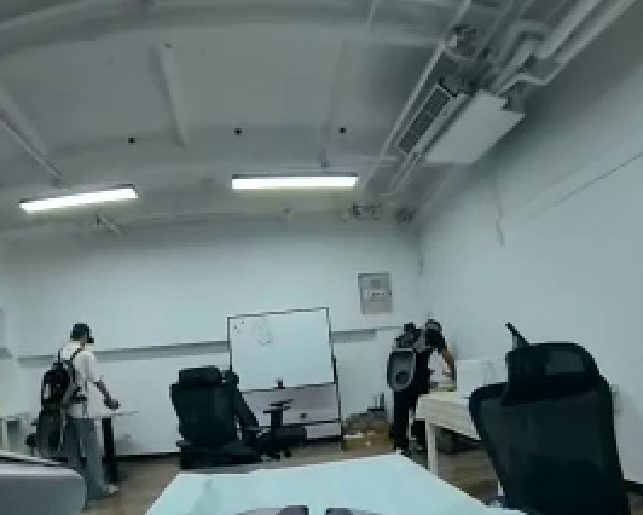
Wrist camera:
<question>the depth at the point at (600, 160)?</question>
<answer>around 2.12m</answer>
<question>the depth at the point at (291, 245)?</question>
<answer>around 4.63m</answer>
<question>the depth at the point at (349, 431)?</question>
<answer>around 3.84m</answer>
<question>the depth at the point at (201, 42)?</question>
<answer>around 2.52m</answer>
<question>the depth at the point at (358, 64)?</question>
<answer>around 2.88m</answer>
